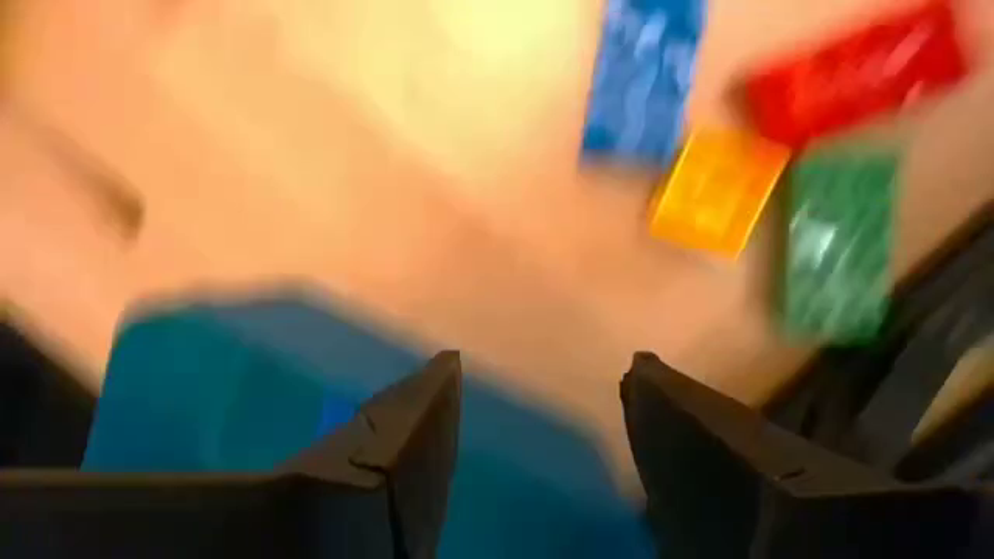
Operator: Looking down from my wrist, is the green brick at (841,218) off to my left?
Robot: no
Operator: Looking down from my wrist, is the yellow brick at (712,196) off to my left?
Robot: no
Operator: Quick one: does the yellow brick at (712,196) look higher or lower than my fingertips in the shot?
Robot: higher
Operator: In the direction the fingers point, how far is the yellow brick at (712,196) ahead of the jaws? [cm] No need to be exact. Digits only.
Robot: 7
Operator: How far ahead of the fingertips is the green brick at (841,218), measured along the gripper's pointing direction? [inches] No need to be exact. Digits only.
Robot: 3
